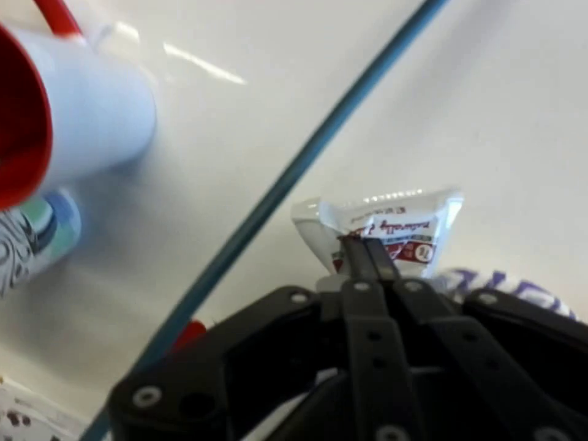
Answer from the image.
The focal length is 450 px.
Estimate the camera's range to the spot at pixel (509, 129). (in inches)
about 10.3 in
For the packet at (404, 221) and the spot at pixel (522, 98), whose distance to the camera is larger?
the spot at pixel (522, 98)
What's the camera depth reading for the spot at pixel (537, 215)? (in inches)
about 10.7 in
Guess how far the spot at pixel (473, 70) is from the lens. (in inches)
about 10.1 in
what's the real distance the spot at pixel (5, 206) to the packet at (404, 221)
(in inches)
about 7.2 in
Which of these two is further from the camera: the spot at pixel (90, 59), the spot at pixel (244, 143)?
the spot at pixel (244, 143)
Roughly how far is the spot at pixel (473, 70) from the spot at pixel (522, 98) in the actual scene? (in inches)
about 1.2 in
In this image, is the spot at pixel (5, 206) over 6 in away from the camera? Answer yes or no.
yes
